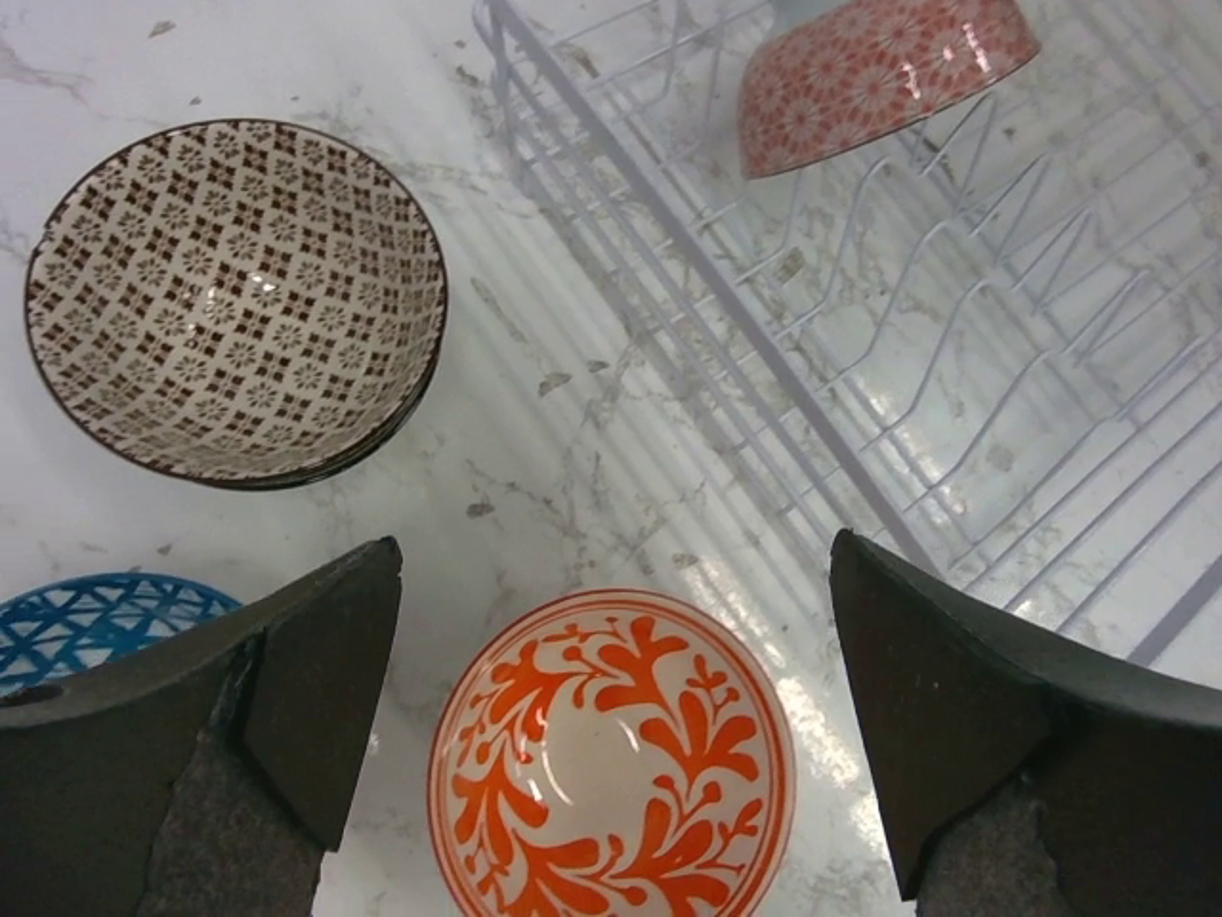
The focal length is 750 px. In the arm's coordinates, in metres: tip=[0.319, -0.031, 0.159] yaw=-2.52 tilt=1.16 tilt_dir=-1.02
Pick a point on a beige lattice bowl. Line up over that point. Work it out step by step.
Beige lattice bowl: at (235, 285)
Where the gripper would land: (573, 597)
Offset right in the image ~ -0.121 m
Offset up in the image ~ 0.110 m
Image right, in the arm's axes = (cos(yaw), sin(yaw)) = (cos(-2.52), sin(-2.52)) = (-0.813, -0.582)
Image up, in the arm's axes = (-sin(yaw), cos(yaw)) = (0.582, -0.813)
Move = offset right * image right + offset up * image up = -0.121 * (-0.813, -0.582) + 0.110 * (0.582, -0.813) = (0.162, -0.019) m
Goal = tip + move = (0.319, -0.031) + (0.162, -0.019) = (0.481, -0.050) m
Length of the move = sqrt(0.162**2 + (-0.019)**2) = 0.163 m
Lined up before moving (within 0.02 m)? 0.163 >= 0.02, so no
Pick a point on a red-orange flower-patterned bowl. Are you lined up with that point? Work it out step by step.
Red-orange flower-patterned bowl: at (613, 763)
Where the gripper would land: (573, 597)
Offset right in the image ~ 0.020 m
Offset up in the image ~ -0.055 m
Image right, in the arm's axes = (cos(yaw), sin(yaw)) = (cos(-2.52), sin(-2.52)) = (-0.813, -0.582)
Image up, in the arm's axes = (-sin(yaw), cos(yaw)) = (0.582, -0.813)
Move = offset right * image right + offset up * image up = 0.020 * (-0.813, -0.582) + (-0.055) * (0.582, -0.813) = (-0.048, 0.033) m
Goal = tip + move = (0.319, -0.031) + (-0.048, 0.033) = (0.271, 0.002) m
Length of the move = sqrt((-0.048)**2 + 0.033**2) = 0.058 m
Lined up (within 0.02 m)? 0.058 >= 0.02, so no
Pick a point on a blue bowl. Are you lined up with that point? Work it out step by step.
Blue bowl: at (73, 625)
Where the gripper would land: (573, 597)
Offset right in the image ~ -0.150 m
Offset up in the image ~ -0.009 m
Image right, in the arm's axes = (cos(yaw), sin(yaw)) = (cos(-2.52), sin(-2.52)) = (-0.813, -0.582)
Image up, in the arm's axes = (-sin(yaw), cos(yaw)) = (0.582, -0.813)
Move = offset right * image right + offset up * image up = -0.150 * (-0.813, -0.582) + (-0.009) * (0.582, -0.813) = (0.117, 0.095) m
Goal = tip + move = (0.319, -0.031) + (0.117, 0.095) = (0.436, 0.064) m
Length of the move = sqrt(0.117**2 + 0.095**2) = 0.151 m
Lined up (within 0.02 m)? 0.151 >= 0.02, so no
